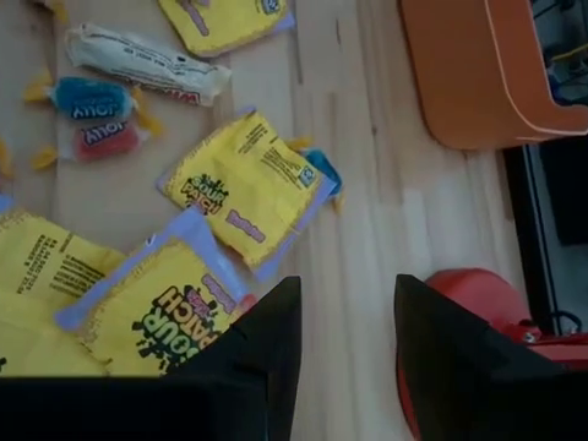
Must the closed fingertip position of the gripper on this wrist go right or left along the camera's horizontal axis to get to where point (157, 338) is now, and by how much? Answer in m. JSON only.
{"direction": "left", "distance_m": 0.076}

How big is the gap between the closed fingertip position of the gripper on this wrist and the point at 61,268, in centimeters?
12.9

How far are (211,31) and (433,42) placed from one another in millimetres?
181

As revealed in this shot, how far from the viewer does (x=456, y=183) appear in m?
0.348

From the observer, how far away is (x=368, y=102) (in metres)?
0.307

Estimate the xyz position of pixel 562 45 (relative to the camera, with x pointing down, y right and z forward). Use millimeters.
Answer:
(-1158, 1783, 2585)

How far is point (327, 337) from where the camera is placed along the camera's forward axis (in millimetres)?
250

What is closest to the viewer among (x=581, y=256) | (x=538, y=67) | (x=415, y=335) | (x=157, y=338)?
(x=415, y=335)

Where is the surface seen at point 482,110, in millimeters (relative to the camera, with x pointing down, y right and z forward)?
(-80, 137, 285)

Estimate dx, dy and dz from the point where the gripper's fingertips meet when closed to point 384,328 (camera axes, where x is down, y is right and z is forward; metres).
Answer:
(0.056, 0.050, 0.167)

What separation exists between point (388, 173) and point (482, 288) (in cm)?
11.3

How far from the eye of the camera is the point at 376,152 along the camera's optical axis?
302 millimetres

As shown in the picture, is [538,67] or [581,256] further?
[581,256]

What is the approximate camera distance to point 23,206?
0.579 feet

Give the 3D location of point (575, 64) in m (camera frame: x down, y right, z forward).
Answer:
(-0.992, 1.786, 2.475)

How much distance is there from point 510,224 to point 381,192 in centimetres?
17.2

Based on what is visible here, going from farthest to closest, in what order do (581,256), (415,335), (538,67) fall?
(581,256) → (538,67) → (415,335)

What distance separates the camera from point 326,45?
0.293 m

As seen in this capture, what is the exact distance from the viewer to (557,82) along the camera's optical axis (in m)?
2.406

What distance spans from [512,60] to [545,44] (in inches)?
104.72

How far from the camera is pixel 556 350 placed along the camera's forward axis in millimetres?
246

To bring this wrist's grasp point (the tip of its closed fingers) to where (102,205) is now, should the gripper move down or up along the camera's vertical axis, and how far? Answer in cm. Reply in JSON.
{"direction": "up", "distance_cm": 2.6}

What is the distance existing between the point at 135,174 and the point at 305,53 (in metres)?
0.151

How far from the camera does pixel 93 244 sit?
0.185 metres

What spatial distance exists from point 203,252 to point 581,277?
8.444 feet

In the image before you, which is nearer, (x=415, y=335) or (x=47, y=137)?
(x=415, y=335)
